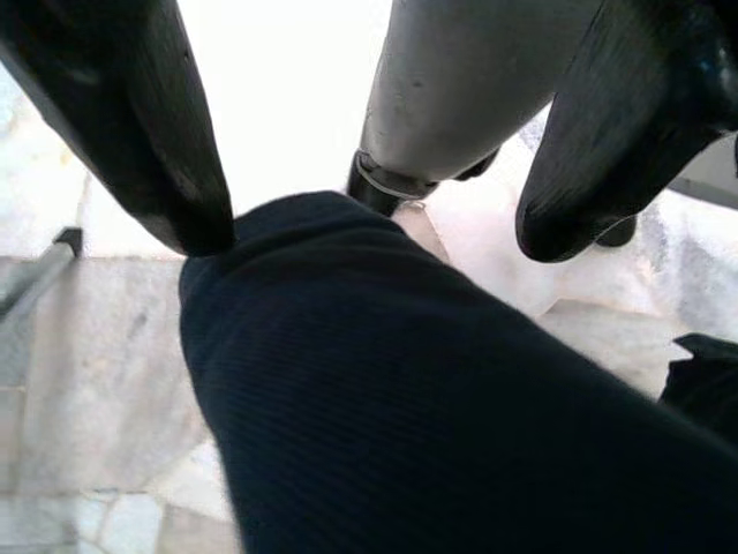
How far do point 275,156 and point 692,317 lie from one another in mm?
589

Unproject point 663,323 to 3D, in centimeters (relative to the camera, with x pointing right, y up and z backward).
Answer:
(39.3, -5.3, -60.7)

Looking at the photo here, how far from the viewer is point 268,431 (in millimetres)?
68

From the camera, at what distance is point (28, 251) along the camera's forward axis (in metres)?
0.561

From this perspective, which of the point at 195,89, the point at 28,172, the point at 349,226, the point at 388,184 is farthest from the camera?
the point at 28,172

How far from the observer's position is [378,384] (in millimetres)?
65

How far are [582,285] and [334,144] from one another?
0.370m

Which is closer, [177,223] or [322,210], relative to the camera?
[177,223]

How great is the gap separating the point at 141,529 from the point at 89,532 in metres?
0.065

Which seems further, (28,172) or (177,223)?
(28,172)

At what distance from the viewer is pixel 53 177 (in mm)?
564

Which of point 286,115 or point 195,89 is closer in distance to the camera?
point 195,89

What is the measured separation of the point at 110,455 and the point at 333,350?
2.069 ft

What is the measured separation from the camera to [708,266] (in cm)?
61.5

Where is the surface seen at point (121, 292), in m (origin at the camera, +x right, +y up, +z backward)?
(-0.307, -0.011, -0.568)

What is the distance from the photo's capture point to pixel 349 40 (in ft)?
1.913

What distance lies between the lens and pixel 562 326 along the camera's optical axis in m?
0.598

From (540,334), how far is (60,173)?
65.6cm

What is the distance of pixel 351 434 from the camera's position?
63 mm

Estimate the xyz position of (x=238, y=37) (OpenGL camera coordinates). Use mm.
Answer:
(-164, 309, -573)

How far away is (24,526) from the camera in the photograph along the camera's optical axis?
1.884 feet

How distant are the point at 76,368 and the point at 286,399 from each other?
617 mm

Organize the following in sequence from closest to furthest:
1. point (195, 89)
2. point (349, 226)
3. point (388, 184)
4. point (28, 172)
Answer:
point (195, 89)
point (349, 226)
point (388, 184)
point (28, 172)
